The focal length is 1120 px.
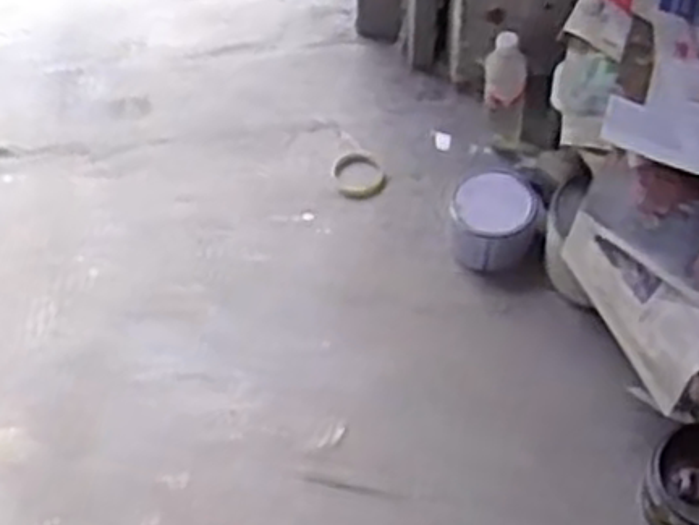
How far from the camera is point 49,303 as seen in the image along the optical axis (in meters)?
1.717

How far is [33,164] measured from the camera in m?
1.939

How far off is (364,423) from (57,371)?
46.2 centimetres

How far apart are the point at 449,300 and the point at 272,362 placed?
0.934 ft

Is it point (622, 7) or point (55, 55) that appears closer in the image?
point (622, 7)

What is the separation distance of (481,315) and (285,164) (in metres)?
0.448

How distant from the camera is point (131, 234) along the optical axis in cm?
181.9

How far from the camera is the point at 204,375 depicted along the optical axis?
1661mm

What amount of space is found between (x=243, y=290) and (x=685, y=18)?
0.759 meters

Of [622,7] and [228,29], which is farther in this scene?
[228,29]

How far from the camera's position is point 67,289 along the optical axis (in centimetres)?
174.0

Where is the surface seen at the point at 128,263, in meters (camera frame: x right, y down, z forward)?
(-0.351, 0.001, 1.780)

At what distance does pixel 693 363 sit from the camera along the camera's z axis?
1.314 metres

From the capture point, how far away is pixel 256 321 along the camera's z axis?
170.1 cm

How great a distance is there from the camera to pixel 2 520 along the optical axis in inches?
60.90

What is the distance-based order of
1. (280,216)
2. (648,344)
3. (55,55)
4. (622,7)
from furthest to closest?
(55,55), (280,216), (622,7), (648,344)

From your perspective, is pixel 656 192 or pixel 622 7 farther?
pixel 622 7

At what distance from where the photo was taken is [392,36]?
2172 millimetres

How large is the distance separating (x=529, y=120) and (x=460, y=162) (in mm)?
142

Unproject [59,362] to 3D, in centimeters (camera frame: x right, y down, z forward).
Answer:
(-43.0, 14.7, 166.3)

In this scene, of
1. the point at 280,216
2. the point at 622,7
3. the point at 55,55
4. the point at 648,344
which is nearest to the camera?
the point at 648,344

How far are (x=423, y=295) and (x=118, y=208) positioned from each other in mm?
531

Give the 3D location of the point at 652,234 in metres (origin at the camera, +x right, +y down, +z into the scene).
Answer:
(0.372, -0.035, 1.362)
